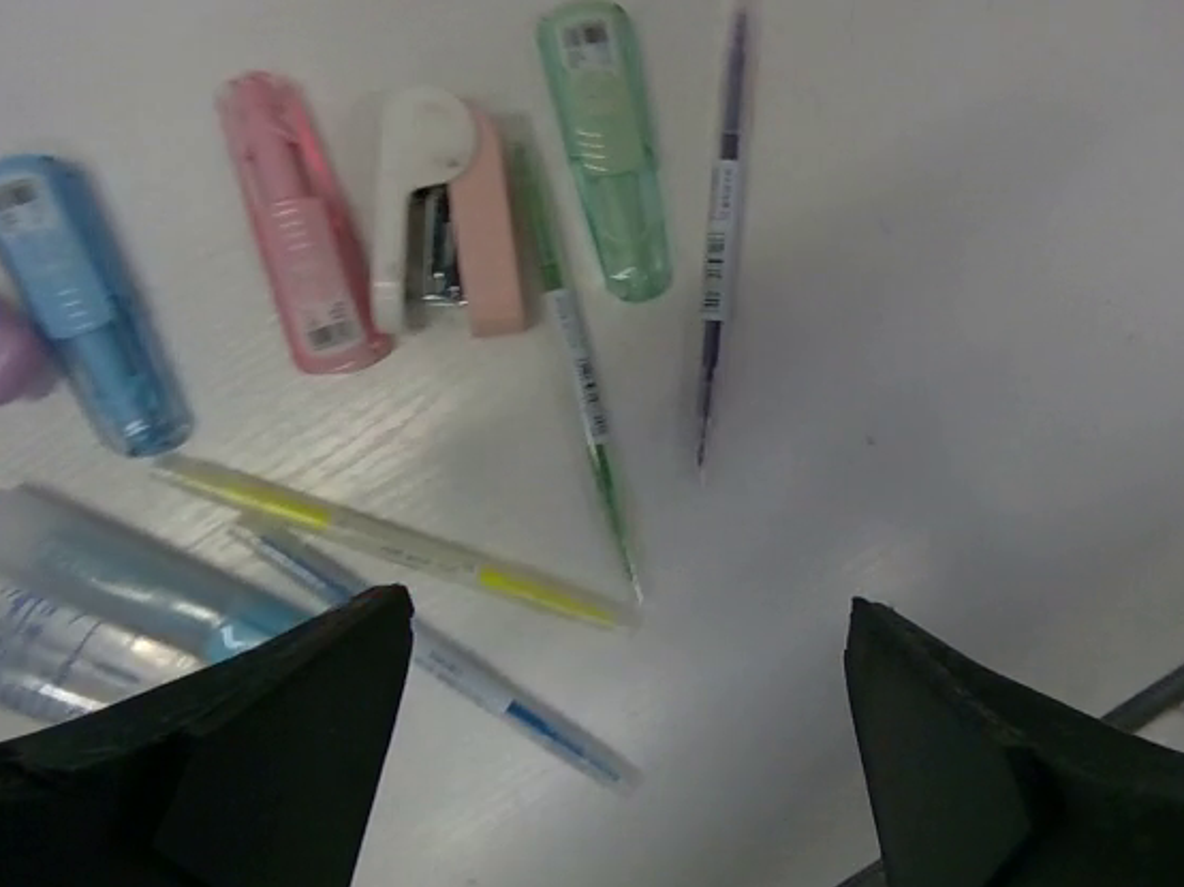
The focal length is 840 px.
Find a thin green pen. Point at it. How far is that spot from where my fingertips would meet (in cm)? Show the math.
Where the fingertips would meet: at (621, 614), depth ≈ 14.9 cm
Thin green pen: at (563, 308), depth ≈ 25.6 cm
Forward = object depth - fingertip depth = 25.6 - 14.9 = 10.7 cm
Right of the fingertips ≈ -2.2 cm
Down from the fingertips ≈ -8.1 cm
Total distance = √(forward² + right² + down²) = √(10.7² + (-2.2)² + (-8.1)²) = 13.6 cm
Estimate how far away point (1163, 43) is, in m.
0.28
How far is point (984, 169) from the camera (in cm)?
27.3
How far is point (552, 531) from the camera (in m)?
0.27
